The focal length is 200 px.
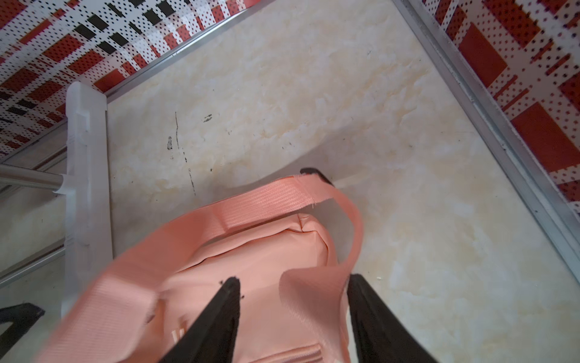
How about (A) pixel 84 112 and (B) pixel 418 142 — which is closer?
(B) pixel 418 142

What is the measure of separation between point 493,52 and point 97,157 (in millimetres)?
579

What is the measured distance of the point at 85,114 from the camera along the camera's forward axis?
35.5 cm

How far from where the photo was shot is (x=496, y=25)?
219 millimetres

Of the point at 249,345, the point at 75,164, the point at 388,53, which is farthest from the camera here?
the point at 75,164

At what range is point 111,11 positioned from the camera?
0.34 m

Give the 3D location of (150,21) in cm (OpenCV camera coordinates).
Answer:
(-26.0, -26.8, 37.1)

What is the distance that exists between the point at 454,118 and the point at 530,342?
0.20 m

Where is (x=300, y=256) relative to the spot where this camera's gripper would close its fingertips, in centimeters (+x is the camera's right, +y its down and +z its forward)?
(0.9, 2.6, 12.0)

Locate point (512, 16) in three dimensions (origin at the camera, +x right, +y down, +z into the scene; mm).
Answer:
(220, -150, 202)

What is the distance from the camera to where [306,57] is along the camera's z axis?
0.965ft

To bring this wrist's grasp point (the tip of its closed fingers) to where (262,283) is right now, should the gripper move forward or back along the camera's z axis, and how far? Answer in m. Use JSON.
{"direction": "forward", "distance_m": 0.129}

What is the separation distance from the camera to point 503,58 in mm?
225

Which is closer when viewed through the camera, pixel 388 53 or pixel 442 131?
pixel 442 131

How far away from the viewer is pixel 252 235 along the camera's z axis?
0.22 meters

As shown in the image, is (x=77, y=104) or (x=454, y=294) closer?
(x=454, y=294)

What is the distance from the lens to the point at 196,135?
0.32 meters

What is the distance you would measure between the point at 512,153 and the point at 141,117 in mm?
534

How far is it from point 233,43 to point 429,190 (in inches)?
13.97

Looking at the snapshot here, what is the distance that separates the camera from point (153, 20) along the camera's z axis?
0.37 metres

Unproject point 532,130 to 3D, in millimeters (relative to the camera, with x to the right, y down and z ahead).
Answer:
(262, -49, 220)

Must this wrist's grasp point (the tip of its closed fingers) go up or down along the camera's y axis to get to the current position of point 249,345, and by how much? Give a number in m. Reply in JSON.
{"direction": "down", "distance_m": 0.111}

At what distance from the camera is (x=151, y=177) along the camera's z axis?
1.071 ft

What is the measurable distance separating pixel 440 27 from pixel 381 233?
287mm

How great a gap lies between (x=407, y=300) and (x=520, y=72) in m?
0.25

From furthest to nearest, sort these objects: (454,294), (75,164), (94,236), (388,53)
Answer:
1. (75,164)
2. (94,236)
3. (388,53)
4. (454,294)

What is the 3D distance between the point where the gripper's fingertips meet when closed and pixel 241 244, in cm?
14.0
